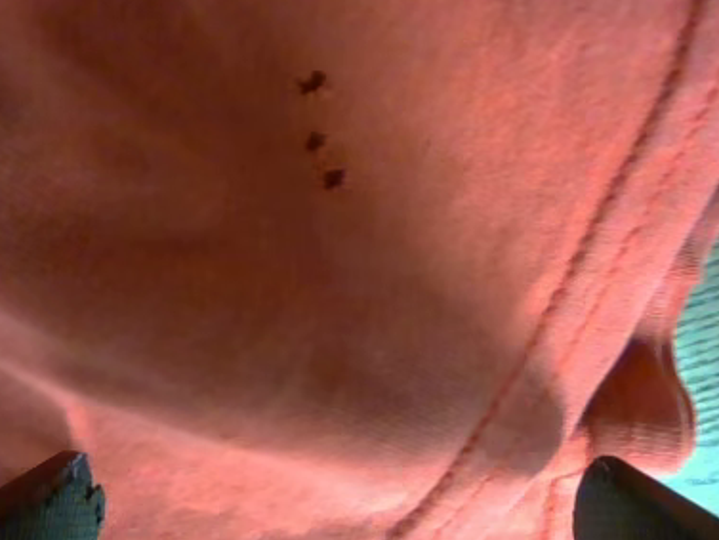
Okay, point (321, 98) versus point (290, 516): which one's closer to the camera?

point (321, 98)

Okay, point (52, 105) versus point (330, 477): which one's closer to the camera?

point (52, 105)

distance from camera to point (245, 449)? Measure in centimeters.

9.3 cm

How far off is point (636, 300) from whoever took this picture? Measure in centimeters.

9.6 cm

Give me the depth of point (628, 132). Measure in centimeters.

8.6 cm

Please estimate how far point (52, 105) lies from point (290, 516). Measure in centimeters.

7.5 cm

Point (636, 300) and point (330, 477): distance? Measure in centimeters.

5.5 cm

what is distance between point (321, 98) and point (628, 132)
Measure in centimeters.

4.2 cm

